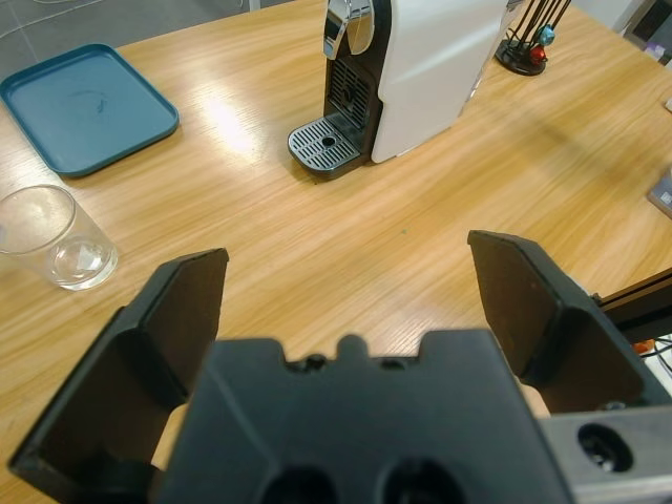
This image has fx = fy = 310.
* **distance between the machine at (420, 63) and the surface at (351, 411):** 0.387 meters.
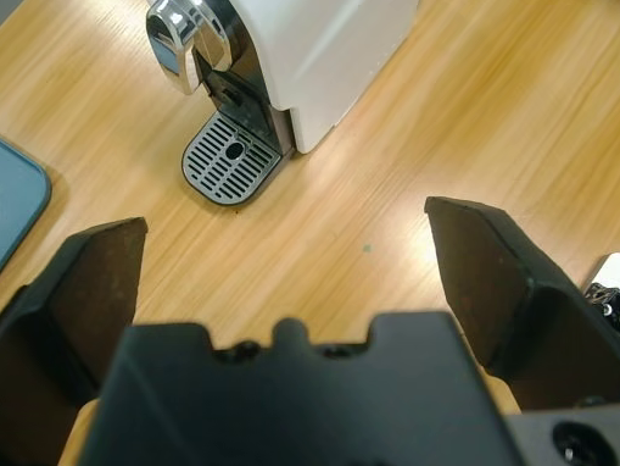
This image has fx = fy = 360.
* **distance between the surface at (171, 245) and the drip grate at (232, 155):** 0.110 meters.
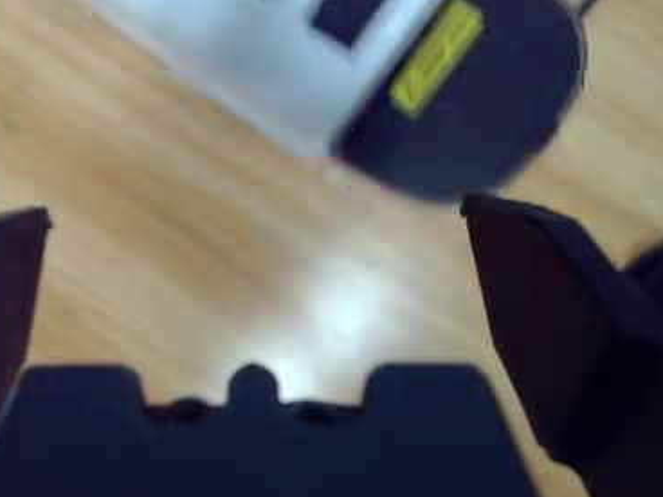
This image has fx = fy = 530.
* **distance between the surface at (435, 18) and the surface at (467, 155):** 0.056 meters.
